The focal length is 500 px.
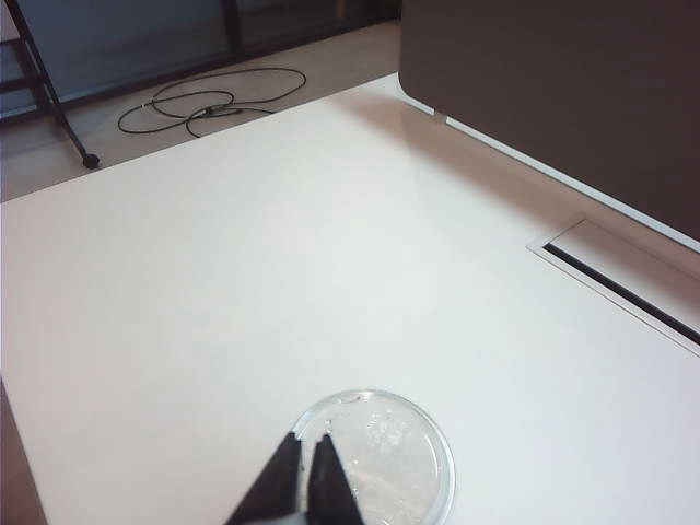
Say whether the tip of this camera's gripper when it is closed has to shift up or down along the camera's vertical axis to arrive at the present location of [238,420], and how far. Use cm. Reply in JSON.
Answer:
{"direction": "down", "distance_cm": 10.4}

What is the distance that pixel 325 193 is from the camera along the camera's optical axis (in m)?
0.70

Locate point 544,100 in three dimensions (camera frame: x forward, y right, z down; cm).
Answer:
(66.6, 25.0, -21.4)

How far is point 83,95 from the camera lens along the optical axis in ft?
7.44

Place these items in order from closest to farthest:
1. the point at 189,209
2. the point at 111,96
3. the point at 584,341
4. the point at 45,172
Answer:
the point at 584,341 → the point at 189,209 → the point at 45,172 → the point at 111,96

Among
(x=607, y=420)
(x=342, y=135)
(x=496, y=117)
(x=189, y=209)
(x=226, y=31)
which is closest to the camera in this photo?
(x=607, y=420)

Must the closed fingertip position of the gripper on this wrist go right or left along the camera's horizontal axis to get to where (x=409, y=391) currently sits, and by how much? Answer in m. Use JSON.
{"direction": "right", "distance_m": 0.058}

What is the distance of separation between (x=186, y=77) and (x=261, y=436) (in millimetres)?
2503

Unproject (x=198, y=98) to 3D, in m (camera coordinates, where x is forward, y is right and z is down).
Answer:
(2.369, -0.748, -0.768)

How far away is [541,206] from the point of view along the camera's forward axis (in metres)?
0.67

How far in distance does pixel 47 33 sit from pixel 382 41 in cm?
172.2

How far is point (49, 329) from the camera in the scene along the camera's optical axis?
0.52m

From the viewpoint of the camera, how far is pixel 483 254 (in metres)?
0.60

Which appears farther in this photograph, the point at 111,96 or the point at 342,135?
the point at 111,96

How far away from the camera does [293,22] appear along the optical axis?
2945 mm

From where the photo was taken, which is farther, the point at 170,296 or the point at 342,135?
the point at 342,135

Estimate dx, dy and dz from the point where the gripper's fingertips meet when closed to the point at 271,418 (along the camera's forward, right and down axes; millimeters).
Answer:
(346, -66, 102)

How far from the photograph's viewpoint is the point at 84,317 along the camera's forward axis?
53.0 cm

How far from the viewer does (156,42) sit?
2467mm

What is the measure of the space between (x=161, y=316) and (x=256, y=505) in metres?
0.49

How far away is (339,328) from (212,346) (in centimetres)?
12.9

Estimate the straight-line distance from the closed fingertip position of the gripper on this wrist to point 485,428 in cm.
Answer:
37.6

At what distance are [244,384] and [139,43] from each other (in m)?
2.45

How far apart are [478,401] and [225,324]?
0.27 m

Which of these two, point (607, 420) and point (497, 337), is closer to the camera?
point (607, 420)

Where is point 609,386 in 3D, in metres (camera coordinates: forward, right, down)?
(0.464, 0.235, 0.117)

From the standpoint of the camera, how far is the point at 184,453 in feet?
1.37
